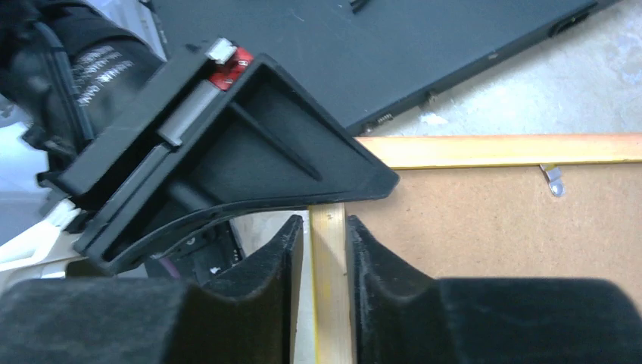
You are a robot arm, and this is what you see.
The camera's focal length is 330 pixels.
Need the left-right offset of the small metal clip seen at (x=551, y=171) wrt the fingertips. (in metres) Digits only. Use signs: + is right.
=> +0.122
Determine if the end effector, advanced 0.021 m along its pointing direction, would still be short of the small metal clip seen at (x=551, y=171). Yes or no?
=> Yes.
